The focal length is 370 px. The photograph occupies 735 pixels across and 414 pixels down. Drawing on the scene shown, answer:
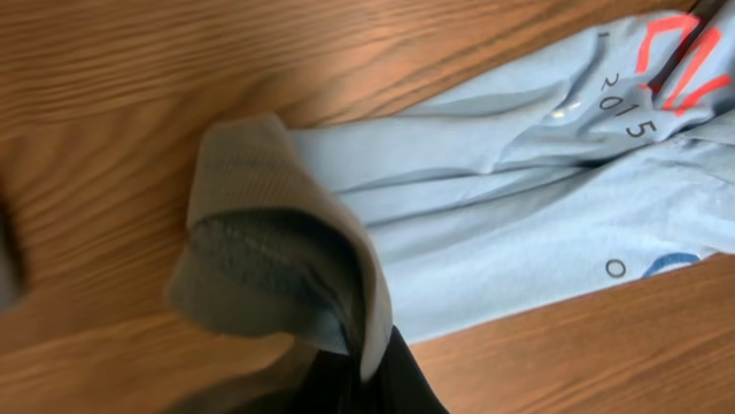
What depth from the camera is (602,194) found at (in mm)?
243

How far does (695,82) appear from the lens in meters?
0.226

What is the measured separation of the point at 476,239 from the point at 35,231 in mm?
274

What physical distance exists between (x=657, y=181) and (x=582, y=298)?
10.2 cm

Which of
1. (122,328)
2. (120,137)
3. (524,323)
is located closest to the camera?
(120,137)

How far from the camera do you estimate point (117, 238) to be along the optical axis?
0.225m

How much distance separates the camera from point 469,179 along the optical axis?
0.245 metres

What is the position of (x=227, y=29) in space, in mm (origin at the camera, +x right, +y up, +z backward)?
(-78, 99, -205)

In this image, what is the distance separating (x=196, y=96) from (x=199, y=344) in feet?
0.530

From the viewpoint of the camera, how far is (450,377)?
0.286 m

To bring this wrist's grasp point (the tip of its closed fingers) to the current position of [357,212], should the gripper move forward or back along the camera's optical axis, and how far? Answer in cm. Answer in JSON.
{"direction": "forward", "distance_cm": 14.5}

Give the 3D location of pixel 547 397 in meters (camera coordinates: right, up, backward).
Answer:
(0.148, -0.156, -0.306)

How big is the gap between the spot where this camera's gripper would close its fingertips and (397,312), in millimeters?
175

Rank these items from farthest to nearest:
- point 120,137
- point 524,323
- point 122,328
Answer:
point 524,323 > point 122,328 > point 120,137

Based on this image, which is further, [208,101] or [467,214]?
[467,214]

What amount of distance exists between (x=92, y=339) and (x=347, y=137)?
21.1 centimetres

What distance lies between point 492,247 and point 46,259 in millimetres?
283

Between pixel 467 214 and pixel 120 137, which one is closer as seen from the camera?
pixel 120 137

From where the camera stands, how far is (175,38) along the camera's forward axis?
202mm

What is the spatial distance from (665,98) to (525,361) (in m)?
0.209

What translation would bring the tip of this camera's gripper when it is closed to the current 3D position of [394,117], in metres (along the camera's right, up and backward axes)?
(0.017, 0.089, -0.133)

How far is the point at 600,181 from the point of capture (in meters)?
0.236

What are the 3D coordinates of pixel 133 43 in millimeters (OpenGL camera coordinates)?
(-128, 89, -200)

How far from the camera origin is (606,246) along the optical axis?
268mm

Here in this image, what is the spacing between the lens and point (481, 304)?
0.891 feet

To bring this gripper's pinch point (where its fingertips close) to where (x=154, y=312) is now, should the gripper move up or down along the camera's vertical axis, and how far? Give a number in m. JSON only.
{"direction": "down", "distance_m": 0.034}
